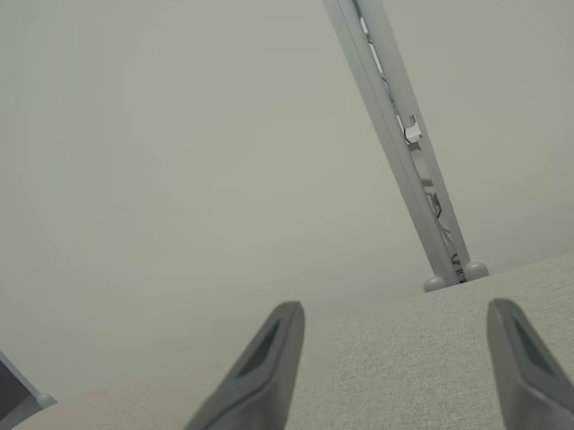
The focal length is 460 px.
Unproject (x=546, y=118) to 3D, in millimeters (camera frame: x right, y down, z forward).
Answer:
(368, -144, 615)

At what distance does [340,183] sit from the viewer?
2.450ft

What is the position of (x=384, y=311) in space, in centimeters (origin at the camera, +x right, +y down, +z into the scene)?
(10.2, 10.3, 47.4)

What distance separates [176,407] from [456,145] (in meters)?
0.516

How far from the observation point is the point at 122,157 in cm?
85.1

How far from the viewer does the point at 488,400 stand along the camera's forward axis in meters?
0.271

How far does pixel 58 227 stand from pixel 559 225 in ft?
2.919

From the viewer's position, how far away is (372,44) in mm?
669

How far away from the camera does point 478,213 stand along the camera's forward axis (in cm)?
70.2

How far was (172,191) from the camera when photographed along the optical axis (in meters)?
0.847

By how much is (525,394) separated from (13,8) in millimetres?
923

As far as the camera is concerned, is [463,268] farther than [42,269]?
No

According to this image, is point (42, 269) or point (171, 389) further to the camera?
point (42, 269)

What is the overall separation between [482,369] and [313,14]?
0.545 m

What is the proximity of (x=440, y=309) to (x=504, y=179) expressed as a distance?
0.344 m

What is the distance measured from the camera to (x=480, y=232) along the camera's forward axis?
71.2 cm

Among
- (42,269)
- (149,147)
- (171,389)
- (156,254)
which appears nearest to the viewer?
(171,389)

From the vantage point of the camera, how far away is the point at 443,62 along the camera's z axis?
2.103ft

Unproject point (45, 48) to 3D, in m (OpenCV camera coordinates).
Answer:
(-0.360, -0.250, 0.819)

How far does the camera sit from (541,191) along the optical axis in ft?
2.144

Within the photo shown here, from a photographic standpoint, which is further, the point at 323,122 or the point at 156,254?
the point at 156,254

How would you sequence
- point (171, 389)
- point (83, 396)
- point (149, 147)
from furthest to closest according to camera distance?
point (149, 147) > point (83, 396) > point (171, 389)

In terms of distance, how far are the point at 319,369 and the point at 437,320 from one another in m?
0.119
